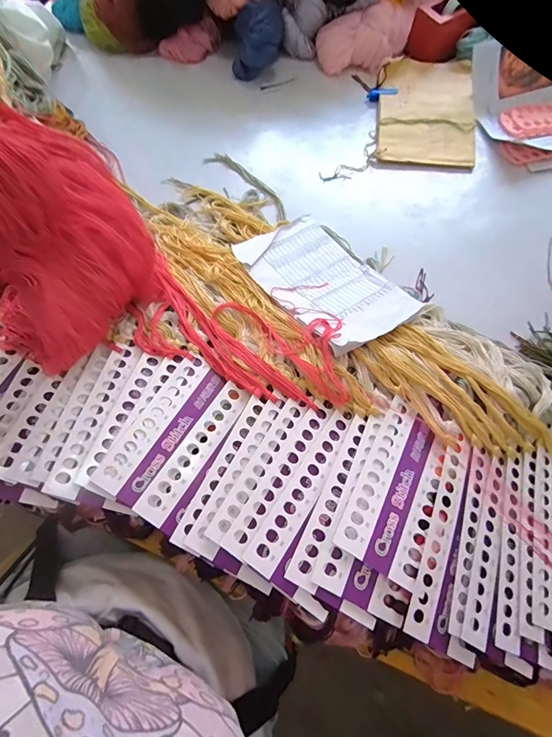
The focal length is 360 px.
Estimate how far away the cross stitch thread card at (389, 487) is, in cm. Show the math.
Edge pixels: (409, 411), (356, 557)
Real size ≈ 14.4 cm
Size in pixels = sqrt((409 - 356)^2 + (557 - 411)^2) = 155 px
Distance from the camera = focal length * real size / size in pixels = 360 * 14.4 / 155 = 33.4 cm
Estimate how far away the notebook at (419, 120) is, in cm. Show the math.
Edge pixels: (424, 62), (424, 166)
Real size ≈ 16.4 cm
Size in pixels = 166 - 62 = 104 px
Distance from the camera = focal length * real size / size in pixels = 360 * 16.4 / 104 = 56.8 cm
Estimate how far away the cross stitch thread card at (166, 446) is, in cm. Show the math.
Edge pixels: (222, 379), (117, 502)
Real size ≈ 15.7 cm
Size in pixels = sqrt((222 - 117)^2 + (502 - 379)^2) = 162 px
Distance from the camera = focal length * real size / size in pixels = 360 * 15.7 / 162 = 34.9 cm
